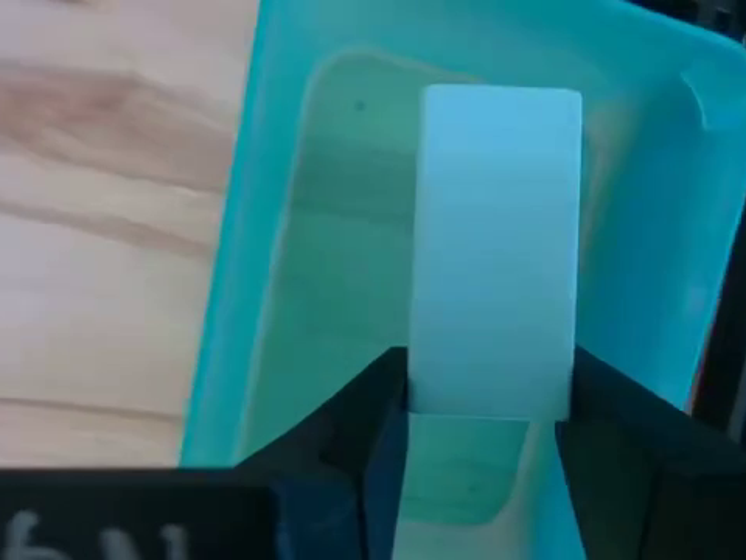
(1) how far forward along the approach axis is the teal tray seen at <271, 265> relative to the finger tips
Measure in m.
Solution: 0.072 m.
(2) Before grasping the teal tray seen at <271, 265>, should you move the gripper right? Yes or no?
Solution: No.
